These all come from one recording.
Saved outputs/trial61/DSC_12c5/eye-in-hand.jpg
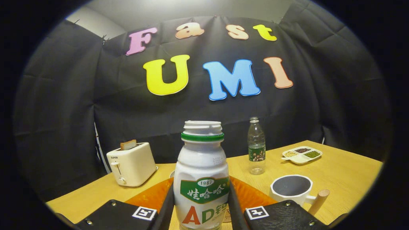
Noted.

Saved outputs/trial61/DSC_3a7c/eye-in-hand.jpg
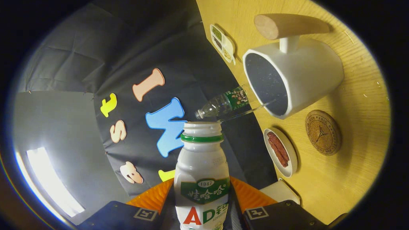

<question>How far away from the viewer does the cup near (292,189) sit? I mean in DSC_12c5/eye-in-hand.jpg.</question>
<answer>approximately 15.7 centimetres</answer>
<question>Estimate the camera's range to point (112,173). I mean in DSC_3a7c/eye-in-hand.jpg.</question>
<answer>approximately 97.1 centimetres</answer>
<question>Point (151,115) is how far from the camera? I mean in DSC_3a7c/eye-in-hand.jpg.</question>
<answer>approximately 87.8 centimetres</answer>
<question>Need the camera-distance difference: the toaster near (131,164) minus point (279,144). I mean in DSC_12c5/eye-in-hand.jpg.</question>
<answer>approximately -42.4 centimetres</answer>
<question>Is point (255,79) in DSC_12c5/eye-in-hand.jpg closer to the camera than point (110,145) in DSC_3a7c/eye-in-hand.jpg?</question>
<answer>yes</answer>
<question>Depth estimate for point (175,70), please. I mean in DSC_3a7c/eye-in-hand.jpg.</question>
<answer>approximately 86.1 centimetres</answer>
